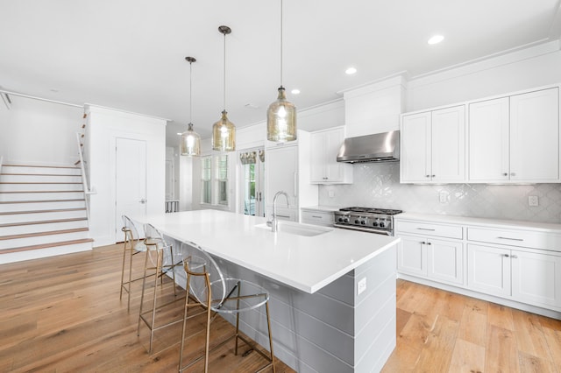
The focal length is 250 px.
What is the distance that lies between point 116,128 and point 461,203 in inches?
248

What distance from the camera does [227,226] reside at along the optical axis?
2.46m

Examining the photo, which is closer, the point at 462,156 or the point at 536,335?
the point at 536,335

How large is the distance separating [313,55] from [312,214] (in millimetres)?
2407

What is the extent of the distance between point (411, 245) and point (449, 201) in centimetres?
82

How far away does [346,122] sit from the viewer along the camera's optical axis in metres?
4.03

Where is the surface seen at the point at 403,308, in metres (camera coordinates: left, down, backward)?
(-1.27, 1.26, -2.55)

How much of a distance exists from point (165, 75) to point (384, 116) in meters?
3.18

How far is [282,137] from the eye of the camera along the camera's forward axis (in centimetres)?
197

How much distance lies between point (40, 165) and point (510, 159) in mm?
8752

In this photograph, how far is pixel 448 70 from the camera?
3279 millimetres

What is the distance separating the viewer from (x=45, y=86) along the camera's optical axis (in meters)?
3.90

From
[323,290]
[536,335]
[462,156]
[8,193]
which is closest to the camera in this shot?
[323,290]

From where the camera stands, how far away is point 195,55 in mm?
2943

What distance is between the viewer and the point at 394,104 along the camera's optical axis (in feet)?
11.5

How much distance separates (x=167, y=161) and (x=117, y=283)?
701cm

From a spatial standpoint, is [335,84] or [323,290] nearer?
[323,290]

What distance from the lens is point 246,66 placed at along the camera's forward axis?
126 inches

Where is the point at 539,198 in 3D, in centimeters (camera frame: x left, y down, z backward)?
(-286, 13, -274)

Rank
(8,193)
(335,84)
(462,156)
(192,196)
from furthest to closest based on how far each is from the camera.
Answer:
(192,196) → (8,193) → (335,84) → (462,156)

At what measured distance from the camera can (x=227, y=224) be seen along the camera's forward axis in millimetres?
2561

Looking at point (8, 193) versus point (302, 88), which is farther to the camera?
point (8, 193)

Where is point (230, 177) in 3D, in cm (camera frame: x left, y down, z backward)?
(135, -25, -677)
